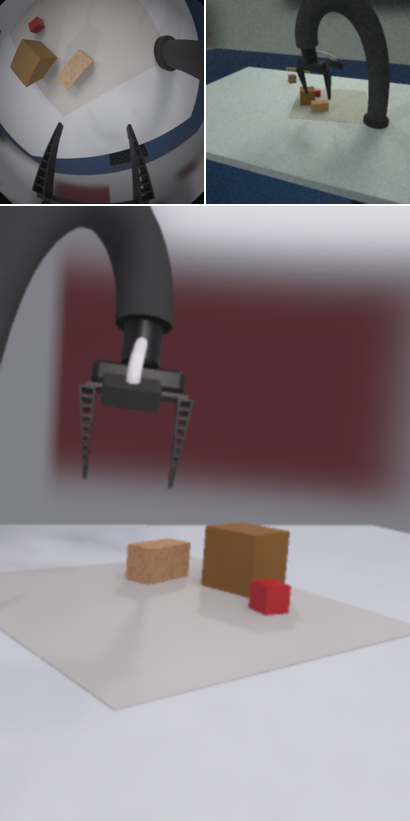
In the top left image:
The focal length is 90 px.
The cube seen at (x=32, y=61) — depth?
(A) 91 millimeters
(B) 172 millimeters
A
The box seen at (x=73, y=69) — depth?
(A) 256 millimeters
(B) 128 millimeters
B
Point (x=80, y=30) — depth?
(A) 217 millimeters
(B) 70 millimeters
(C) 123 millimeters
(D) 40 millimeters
C
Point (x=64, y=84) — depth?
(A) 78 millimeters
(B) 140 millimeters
B
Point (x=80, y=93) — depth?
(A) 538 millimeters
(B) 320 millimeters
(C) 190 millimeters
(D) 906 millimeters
C
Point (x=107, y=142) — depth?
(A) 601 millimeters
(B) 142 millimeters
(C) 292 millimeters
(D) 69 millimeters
C
